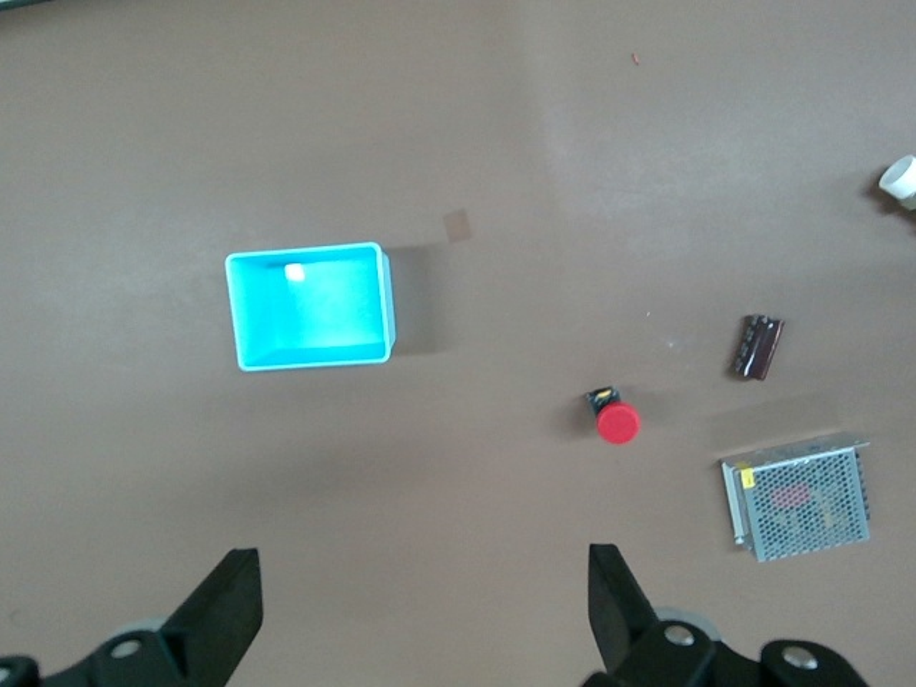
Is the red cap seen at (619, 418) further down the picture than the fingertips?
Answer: No.
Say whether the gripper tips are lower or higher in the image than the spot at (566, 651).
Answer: Higher.
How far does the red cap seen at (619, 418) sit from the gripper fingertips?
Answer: 0.367 m.
